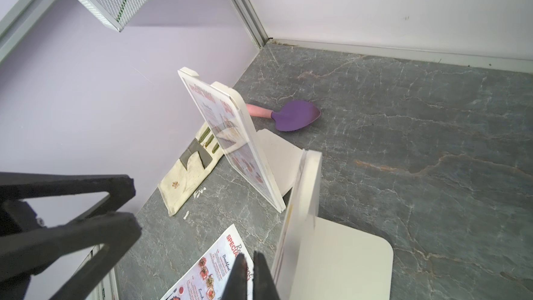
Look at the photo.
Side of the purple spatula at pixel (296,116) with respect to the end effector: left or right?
Right.
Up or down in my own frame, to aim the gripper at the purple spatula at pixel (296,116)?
Down.
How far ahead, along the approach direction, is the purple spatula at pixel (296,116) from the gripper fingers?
32.8 cm.
